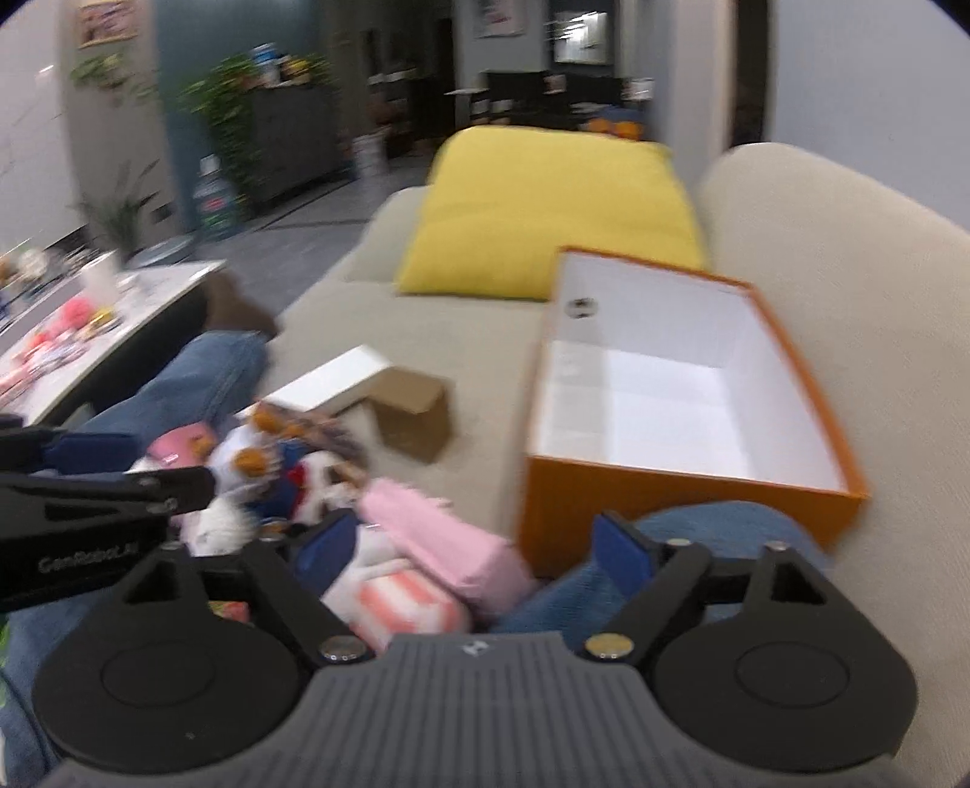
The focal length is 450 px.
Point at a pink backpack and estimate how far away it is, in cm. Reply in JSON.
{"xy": [473, 562], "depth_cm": 21.4}
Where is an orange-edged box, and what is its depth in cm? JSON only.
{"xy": [672, 392], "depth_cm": 43.7}
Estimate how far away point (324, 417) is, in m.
0.411
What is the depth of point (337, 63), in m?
3.366
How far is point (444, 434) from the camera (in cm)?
38.1
